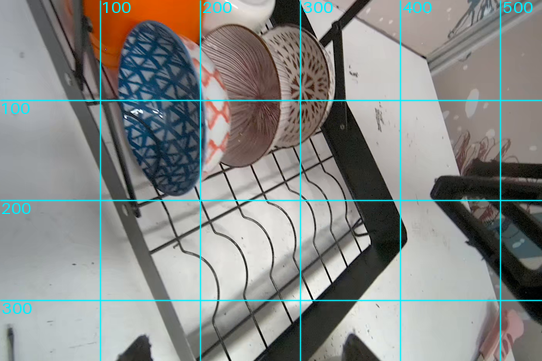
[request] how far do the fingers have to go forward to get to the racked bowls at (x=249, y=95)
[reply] About 220 mm.
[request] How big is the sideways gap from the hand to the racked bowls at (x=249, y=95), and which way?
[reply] Right: 7 mm.
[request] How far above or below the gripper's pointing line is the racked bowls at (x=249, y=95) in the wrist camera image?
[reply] Up: 56 mm.
